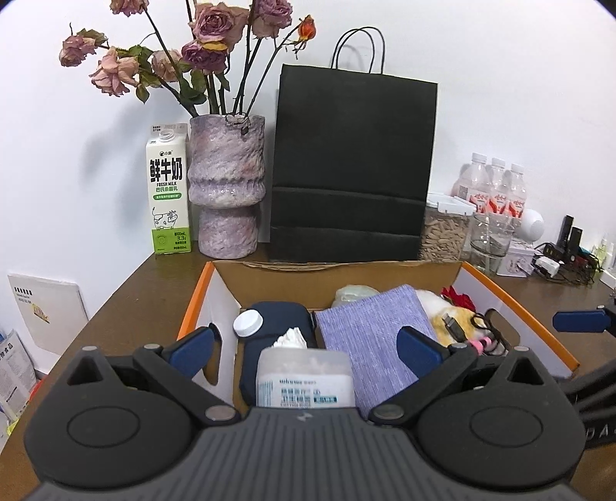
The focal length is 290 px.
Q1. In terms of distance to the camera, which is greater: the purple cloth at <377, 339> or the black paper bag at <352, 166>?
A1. Looks like the black paper bag.

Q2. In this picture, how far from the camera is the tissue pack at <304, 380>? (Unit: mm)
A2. I'd estimate 173 millimeters.

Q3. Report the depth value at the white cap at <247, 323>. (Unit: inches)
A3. It's 10.7 inches away.

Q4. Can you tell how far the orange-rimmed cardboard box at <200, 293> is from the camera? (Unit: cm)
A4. Estimated at 24.9 centimeters.

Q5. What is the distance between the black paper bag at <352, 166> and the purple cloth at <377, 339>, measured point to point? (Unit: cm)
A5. roughly 28.7 centimeters

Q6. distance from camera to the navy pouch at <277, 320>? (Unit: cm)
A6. Looks like 28.8 centimeters.

